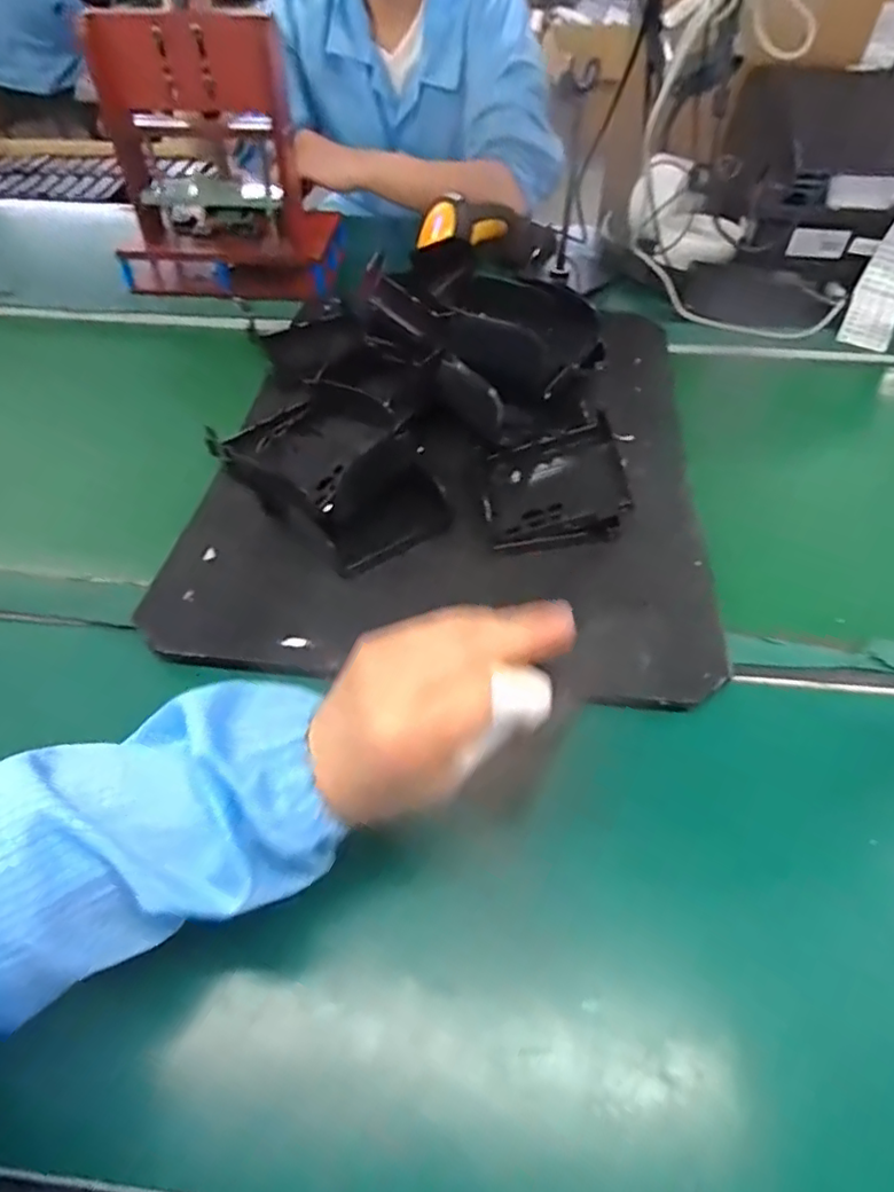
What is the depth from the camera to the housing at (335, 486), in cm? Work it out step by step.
Edges: (264, 508), (413, 434)
Physical size across the view ~ 14.2 cm
Size in pixels = sqrt((413 - 264)**2 + (508 - 434)**2) = 166 px
Focal length ~ 650 px
Depth = focal length * physical size / size in pixels = 650 * 14.2 / 166 = 55.6 cm
